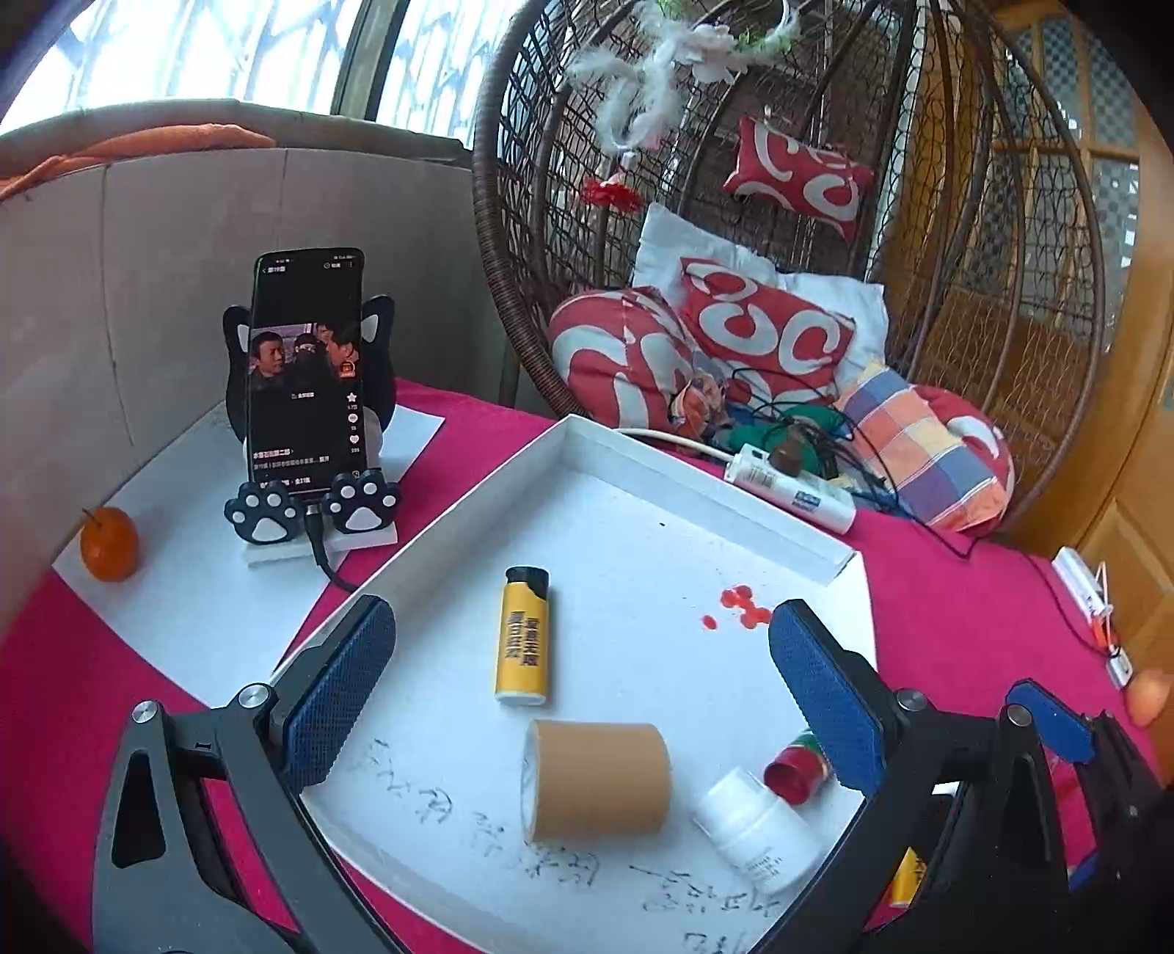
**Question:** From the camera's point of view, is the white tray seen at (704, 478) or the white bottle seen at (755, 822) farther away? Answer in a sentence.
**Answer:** Of the white bottle seen at (755, 822) and the white tray seen at (704, 478), the one farther from the camera is the white tray.

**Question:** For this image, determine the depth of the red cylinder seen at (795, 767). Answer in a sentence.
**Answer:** In this image, the depth of the red cylinder seen at (795, 767) is roughly 16.3 centimetres.

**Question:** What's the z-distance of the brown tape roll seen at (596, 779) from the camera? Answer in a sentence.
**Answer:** From the viewpoint of this photo, the brown tape roll seen at (596, 779) is 13.1 centimetres away.

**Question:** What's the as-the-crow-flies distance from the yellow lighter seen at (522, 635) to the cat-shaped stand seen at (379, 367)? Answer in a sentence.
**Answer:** From the yellow lighter seen at (522, 635) to the cat-shaped stand seen at (379, 367) it is 19.6 centimetres.

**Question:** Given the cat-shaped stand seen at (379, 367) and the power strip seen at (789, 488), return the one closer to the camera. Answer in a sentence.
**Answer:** Of the two, the cat-shaped stand seen at (379, 367) and the power strip seen at (789, 488), the one nearest the camera is the cat-shaped stand.

